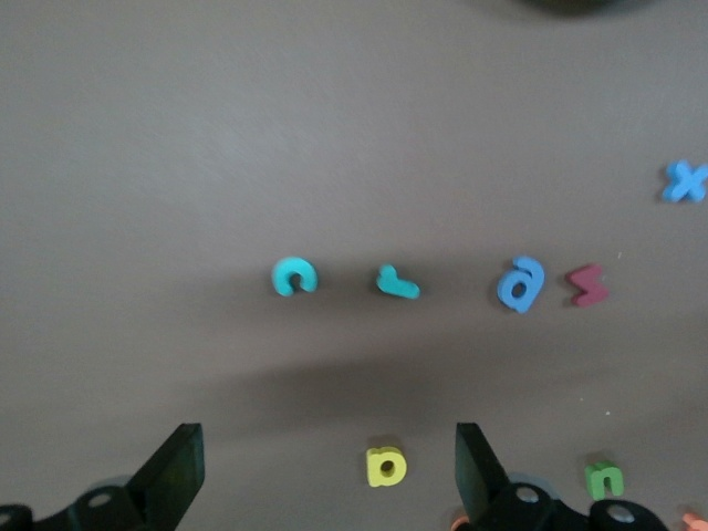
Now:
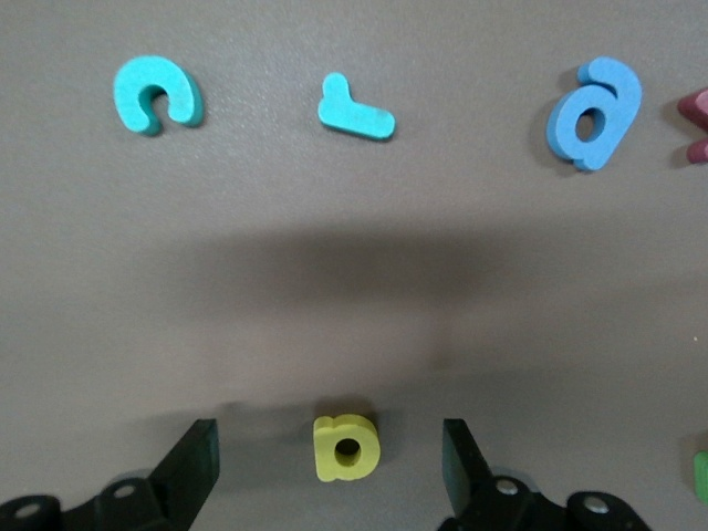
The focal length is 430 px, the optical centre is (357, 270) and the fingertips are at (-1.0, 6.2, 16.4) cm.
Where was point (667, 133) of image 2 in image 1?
[559, 291]
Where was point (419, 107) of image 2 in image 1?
[432, 282]
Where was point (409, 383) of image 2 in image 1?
[423, 427]
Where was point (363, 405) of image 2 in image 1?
[396, 441]
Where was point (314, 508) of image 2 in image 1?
[366, 504]
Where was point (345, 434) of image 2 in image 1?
[386, 458]
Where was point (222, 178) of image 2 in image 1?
[324, 320]
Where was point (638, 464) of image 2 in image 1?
[553, 473]
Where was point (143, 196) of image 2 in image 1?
[280, 329]
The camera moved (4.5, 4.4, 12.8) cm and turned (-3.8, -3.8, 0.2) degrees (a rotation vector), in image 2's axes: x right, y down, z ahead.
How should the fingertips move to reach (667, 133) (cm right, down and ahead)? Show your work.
In image 1: (559, 291)
Lens distortion: small
Corrected for the turn = (559, 291) rotated by (3.8, 3.8, -0.2) degrees = (595, 262)
Disparity in y = 262 - 133 = 129 px
Pixels from centre = 262 - 270 = -8 px
Depth = (focal length * move down - pixels from centre * move ahead) / disparity = (430 * 4.4 - (-8) * 12.8) / 129 = (1892 - (-102.4)) / 129 = 1994.4 / 129 = 15.5 cm
Right of the camera = (x - centre x) * depth / focal length = (667 - 357) * 15.5 / 430 = 11.2 cm
Down from the camera = (y - centre y) * depth / focal length = (133 - 270) * 15.5 / 430 = -4.9 cm
Offset = (right, down, depth) - fingertips = (11.2, -4.9, 15.5) - (-1.0, 6.2, 16.4) = (12.2, -11.1, -0.9) cm
Between the fingers? no
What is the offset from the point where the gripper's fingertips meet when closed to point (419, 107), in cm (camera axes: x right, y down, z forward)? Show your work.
In image 1: (432, 282)
Lens distortion: small
Corrected for the turn = (432, 282) rotated by (3.8, 3.8, -0.2) degrees = (462, 253)
Disparity in y = 253 - 107 = 146 px
Pixels from centre = 253 - 270 = -17 px
Depth = (focal length * move down - pixels from centre * move ahead) / disparity = (430 * 4.4 - (-17) * 12.8) / 146 = (1892 - (-217.6)) / 146 = 2109.6 / 146 = 14.4 cm
Right of the camera = (x - centre x) * depth / focal length = (419 - 357) * 14.4 / 430 = 2.1 cm
Down from the camera = (y - centre y) * depth / focal length = (107 - 270) * 14.4 / 430 = -5.5 cm
Offset = (right, down, depth) - fingertips = (2.1, -5.5, 14.4) - (-1.0, 6.2, 16.4) = (3.1, -11.7, -2.0) cm
Between the fingers? no
